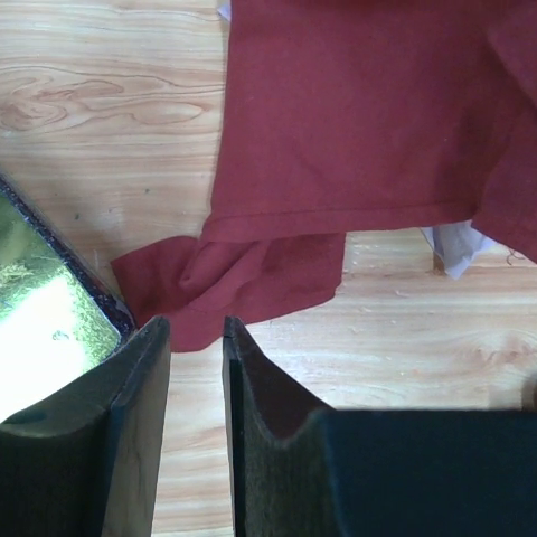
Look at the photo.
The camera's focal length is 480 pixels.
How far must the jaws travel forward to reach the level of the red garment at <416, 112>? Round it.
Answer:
0.11 m
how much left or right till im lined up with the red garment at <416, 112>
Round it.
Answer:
Right by 0.10 m
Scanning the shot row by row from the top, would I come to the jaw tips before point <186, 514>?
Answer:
Yes
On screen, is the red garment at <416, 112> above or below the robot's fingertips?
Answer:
Above
